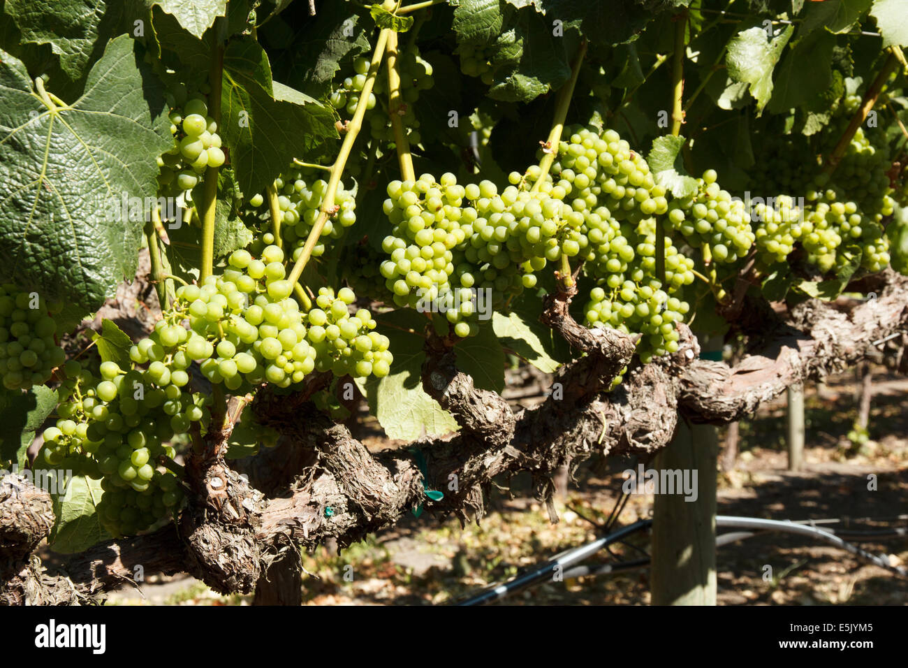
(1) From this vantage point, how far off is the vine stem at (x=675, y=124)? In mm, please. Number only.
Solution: 883
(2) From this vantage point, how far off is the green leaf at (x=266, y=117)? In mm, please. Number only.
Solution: 721
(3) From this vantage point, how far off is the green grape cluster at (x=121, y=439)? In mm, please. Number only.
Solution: 696
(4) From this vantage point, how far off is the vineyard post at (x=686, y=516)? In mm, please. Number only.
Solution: 1222
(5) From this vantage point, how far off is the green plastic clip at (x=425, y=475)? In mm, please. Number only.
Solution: 812
